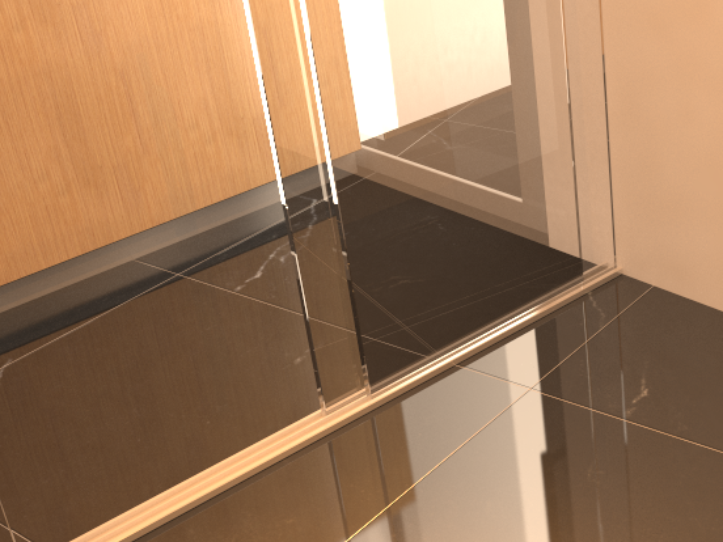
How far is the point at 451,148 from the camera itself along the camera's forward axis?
2.72 meters

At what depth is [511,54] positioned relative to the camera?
2.75 meters

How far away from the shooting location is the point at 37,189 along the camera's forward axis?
3483mm

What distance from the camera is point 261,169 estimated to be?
154 inches

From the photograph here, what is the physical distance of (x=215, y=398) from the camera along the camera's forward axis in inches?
116

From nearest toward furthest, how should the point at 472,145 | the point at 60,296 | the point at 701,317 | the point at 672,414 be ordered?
the point at 672,414
the point at 472,145
the point at 701,317
the point at 60,296

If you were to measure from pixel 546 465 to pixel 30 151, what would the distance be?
1.82 m

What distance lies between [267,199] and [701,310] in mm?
1644

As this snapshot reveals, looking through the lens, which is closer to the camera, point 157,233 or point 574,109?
point 574,109

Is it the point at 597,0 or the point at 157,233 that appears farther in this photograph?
the point at 157,233

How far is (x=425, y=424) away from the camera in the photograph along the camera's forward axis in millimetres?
2702

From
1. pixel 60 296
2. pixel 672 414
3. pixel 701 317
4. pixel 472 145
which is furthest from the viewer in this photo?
pixel 60 296

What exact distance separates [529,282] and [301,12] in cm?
101

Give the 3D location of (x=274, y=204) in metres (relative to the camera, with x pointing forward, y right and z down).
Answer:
(4.04, -0.30, -0.23)

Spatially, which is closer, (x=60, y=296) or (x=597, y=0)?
(x=597, y=0)

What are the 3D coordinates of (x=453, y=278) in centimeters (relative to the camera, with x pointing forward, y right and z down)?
(285, 23, 2)

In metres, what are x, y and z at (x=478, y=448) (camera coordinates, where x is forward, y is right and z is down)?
(2.59, 0.26, 0.40)

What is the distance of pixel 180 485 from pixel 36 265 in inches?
47.4

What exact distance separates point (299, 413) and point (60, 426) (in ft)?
1.98

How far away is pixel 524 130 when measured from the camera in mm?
2850

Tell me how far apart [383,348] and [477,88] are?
25.9 inches

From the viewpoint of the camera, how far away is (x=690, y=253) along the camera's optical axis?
2970 millimetres

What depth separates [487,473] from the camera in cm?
250
